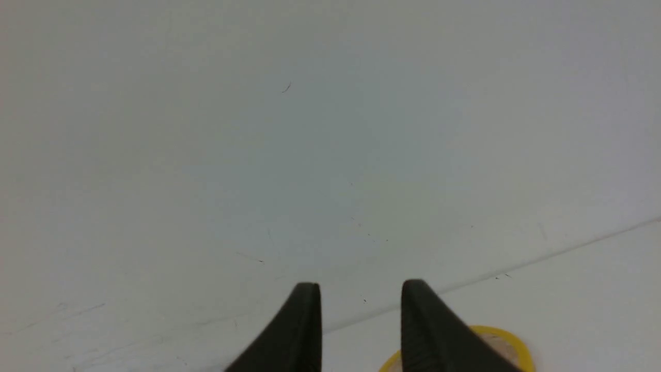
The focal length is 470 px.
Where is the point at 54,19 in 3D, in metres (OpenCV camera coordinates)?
(-0.395, -0.241, 0.647)

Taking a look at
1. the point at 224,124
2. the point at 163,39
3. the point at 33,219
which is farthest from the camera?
the point at 33,219

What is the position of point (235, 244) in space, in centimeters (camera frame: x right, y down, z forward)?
(-18.4, 8.7, 81.8)

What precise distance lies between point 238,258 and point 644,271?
24.72 inches

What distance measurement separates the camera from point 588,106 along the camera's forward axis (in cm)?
72.7

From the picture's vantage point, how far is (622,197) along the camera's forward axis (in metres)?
0.776

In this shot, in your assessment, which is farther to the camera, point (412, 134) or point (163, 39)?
point (412, 134)

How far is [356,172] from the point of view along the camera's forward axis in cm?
77.2

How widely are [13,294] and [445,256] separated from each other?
77.9cm

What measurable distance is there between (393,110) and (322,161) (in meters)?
0.140

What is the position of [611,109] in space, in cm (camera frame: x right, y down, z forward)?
(41.9, -13.1, 72.8)

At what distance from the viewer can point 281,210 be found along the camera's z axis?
2.604ft

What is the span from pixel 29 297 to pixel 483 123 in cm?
84.7

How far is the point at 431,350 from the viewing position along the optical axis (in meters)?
0.086

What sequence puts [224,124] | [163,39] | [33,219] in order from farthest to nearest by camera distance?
[33,219] > [224,124] > [163,39]

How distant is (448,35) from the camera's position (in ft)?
2.243

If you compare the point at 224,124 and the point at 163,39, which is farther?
the point at 224,124

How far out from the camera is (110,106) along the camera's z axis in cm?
69.1

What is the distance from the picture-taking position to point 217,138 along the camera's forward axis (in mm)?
723

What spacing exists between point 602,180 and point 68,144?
0.848 m

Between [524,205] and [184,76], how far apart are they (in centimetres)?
58.3

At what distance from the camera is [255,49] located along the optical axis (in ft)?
2.202

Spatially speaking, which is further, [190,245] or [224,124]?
[190,245]
